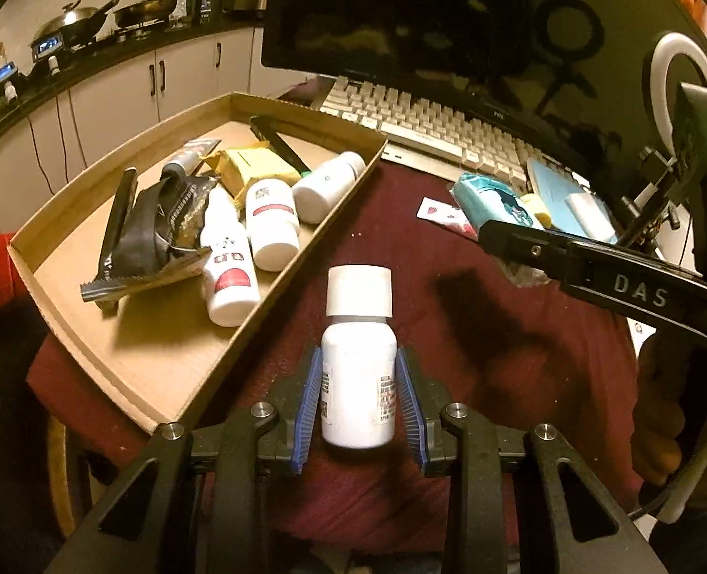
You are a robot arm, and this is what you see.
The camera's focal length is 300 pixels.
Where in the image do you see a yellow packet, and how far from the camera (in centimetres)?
250,172, 19.1 centimetres
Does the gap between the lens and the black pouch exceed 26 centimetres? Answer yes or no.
No
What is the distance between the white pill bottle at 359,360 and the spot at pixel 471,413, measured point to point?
~4.5 centimetres
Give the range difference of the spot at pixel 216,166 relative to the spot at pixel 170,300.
~6.2 centimetres
